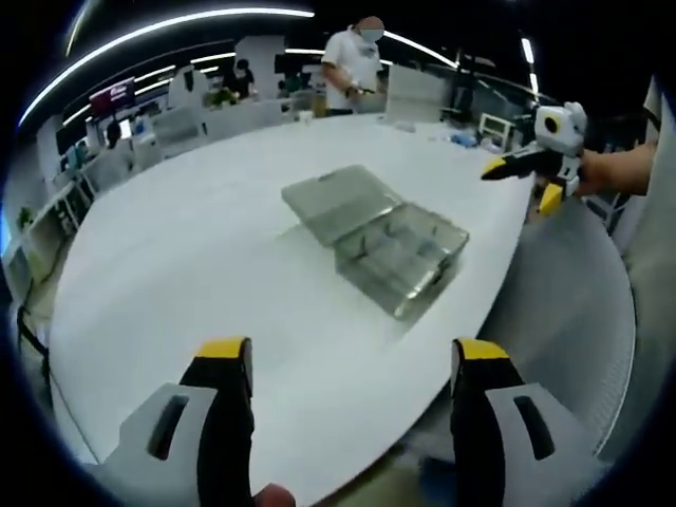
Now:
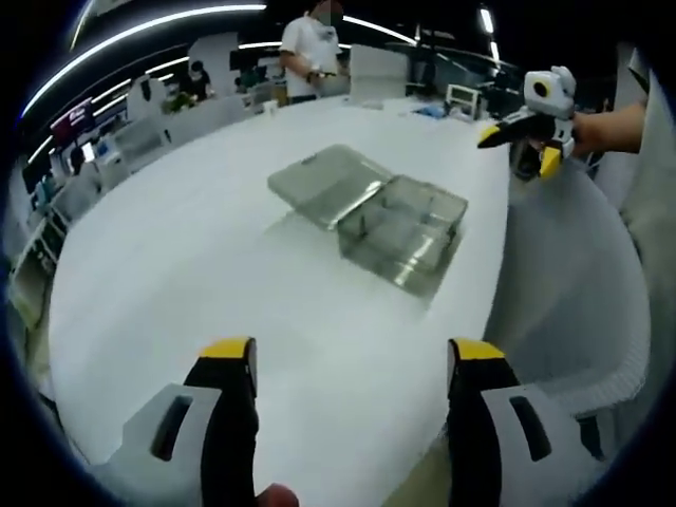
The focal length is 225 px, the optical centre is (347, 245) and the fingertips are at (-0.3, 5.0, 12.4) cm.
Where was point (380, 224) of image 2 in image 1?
[378, 248]
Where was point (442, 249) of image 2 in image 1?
[431, 280]
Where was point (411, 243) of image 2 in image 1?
[405, 269]
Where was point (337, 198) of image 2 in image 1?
[343, 217]
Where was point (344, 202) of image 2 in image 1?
[350, 221]
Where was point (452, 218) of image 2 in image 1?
[451, 249]
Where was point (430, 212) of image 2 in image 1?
[433, 241]
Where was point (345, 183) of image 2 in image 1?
[355, 203]
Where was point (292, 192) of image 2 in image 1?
[302, 206]
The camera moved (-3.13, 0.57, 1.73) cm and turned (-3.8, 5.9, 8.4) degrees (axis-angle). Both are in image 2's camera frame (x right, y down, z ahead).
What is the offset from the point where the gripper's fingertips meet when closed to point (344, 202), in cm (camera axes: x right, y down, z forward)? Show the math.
Same point in image 1: (350, 221)
Lens distortion: small
Without the rotation = (350, 221) rotated by (3.8, -5.9, -8.4) degrees = (322, 207)
Disparity in x = 322 − 344 = -22 px
Pixels from centre = 322 − 347 = -25 px
Depth = (focal length × move right − pixels from centre × move ahead) / disparity = (225 × (-3.13) − (-25) × 1.73) / (-22) = (-704.25 − (-43.25)) / (-22) = -661 / (-22) = 30.0 cm
Right of the camera ≈ -0.4 cm
Down from the camera ≈ -5.9 cm
From the fingertips = (right, down, depth) − fingertips = (-0.4, -5.9, 30.0) − (-0.3, 5.0, 12.4) = (-0.1, -10.9, 17.6) cm
Is that point where the fingertips would close? no
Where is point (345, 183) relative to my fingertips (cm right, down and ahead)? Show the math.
Same point in image 1: (355, 203)
Lens distortion: small
Without the rotation = (355, 203) rotated by (3.8, -5.9, -8.4) degrees = (324, 188)
Disparity in x = 324 − 345 = -21 px
Pixels from centre = 324 − 347 = -23 px
Depth = (focal length × move right − pixels from centre × move ahead) / disparity = (225 × (-3.13) − (-23) × 1.73) / (-21) = (-704.25 − (-39.79)) / (-21) = -664.46 / (-21) = 31.6 cm
Right of the camera ≈ -0.3 cm
Down from the camera ≈ -9.0 cm
From the fingertips = (right, down, depth) − fingertips = (-0.3, -9.0, 31.6) − (-0.3, 5.0, 12.4) = (0.0, -14.0, 19.2) cm
Is that point where the fingertips would close? no
